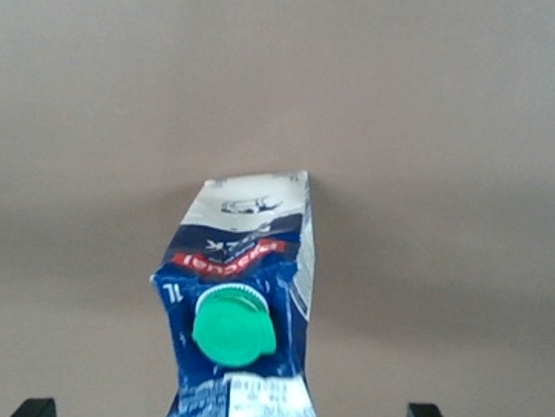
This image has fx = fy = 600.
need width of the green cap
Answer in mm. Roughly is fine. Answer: 33
